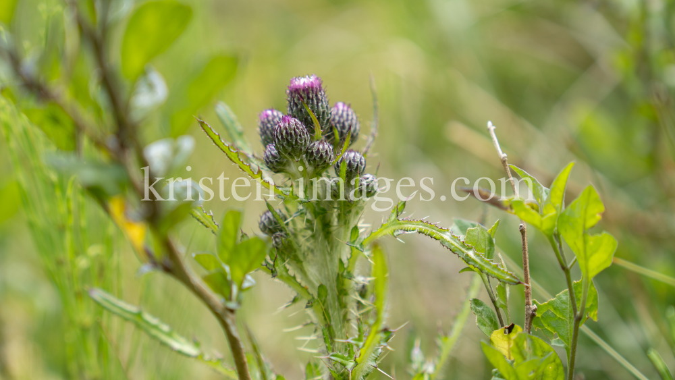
The camera sees the point at column 338, row 241 at a depth of 7.5 inches.
The distance from the camera to the broad green leaf at column 447, row 243 comes out to 6.4 inches.
The distance from the camera to the cluster of flower buds at column 305, row 142 comes out to 6.7 inches.
Relative to the camera, the small green leaflet at column 580, row 237 sits at a depth of 5.9 inches.
The distance from the camera to the thistle flower bud at column 310, row 98 is 7.5 inches.
The picture puts the twig at column 524, row 235 at a depth of 6.8 inches.
The camera sees the point at column 65, row 137 at a depth of 7.1 inches.
The real-world distance between the small green leaflet at column 580, row 237 and the broad green leaf at column 447, row 243 is approximately 1.5 inches.
